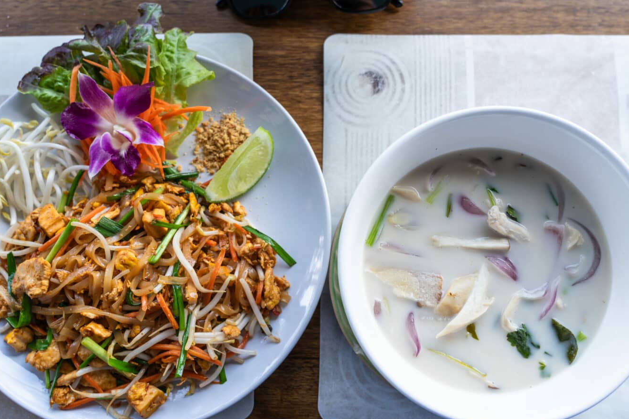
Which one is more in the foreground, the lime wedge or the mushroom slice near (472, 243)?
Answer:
mushroom slice
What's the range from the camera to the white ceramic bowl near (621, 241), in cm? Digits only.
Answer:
38.9
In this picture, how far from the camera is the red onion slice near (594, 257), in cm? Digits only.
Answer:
39.9
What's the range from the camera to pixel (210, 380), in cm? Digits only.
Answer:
45.5
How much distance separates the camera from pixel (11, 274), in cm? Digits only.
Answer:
45.9
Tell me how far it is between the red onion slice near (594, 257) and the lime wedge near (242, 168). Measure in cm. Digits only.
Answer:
23.3
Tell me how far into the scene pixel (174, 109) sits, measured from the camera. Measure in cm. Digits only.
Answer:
46.4
